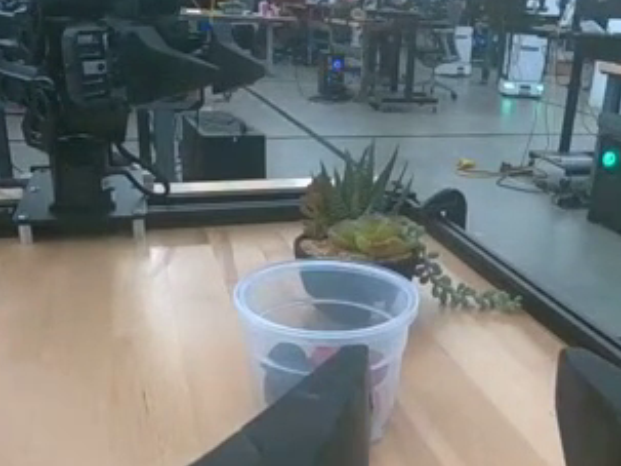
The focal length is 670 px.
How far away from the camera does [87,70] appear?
1.833 ft

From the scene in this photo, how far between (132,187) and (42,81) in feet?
0.542

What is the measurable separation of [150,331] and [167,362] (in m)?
0.050

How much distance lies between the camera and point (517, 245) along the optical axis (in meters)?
2.880

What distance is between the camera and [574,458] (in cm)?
9.2

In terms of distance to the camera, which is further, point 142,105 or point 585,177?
point 585,177

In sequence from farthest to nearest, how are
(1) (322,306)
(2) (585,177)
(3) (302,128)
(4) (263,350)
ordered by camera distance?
(3) (302,128), (2) (585,177), (1) (322,306), (4) (263,350)

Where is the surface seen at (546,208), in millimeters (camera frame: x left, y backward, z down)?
(-1237, -3428, -132)

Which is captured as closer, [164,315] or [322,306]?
[322,306]

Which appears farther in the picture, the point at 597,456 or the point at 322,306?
the point at 322,306

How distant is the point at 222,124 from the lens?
87.07 inches

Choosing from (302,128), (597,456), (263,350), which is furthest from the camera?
(302,128)

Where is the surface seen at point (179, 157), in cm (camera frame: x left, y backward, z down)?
(37.9, -208.8, -22.0)

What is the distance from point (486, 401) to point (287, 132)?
365.3cm

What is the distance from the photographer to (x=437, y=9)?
4.698m

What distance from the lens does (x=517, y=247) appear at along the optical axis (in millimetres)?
2853

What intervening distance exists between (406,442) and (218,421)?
0.113m

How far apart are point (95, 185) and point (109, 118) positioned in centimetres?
8.2

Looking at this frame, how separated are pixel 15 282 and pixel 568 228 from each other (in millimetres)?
2908

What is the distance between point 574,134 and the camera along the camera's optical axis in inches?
157.92

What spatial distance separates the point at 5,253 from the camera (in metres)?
0.659

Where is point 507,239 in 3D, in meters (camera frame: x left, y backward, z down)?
(-0.890, -2.963, 0.026)

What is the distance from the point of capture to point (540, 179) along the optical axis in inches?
145.31
